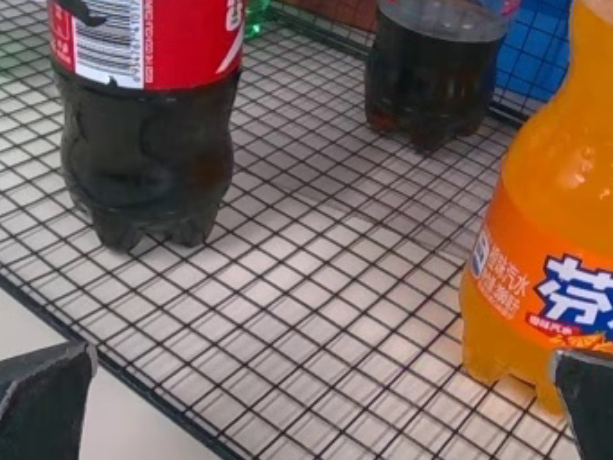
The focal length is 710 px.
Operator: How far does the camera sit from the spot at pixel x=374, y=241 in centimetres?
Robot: 30.1
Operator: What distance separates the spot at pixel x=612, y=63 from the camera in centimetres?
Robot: 18.3
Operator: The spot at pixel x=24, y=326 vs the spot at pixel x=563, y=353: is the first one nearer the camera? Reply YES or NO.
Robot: NO
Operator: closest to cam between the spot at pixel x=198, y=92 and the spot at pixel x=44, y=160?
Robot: spot at pixel x=198, y=92
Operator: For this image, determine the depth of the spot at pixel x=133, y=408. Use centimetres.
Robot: 20.8
